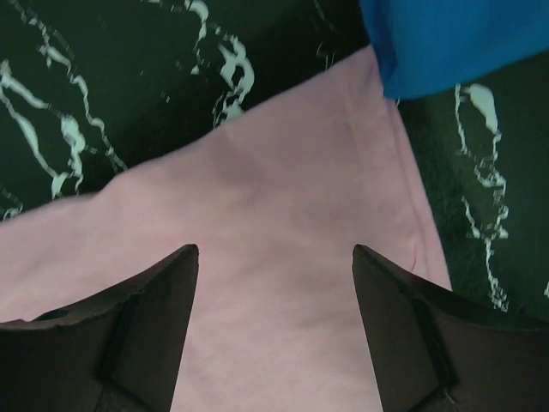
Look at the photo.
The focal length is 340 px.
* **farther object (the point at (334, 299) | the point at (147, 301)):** The point at (334, 299).
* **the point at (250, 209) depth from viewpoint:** 19.6cm.
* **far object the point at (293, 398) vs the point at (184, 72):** The point at (293, 398).
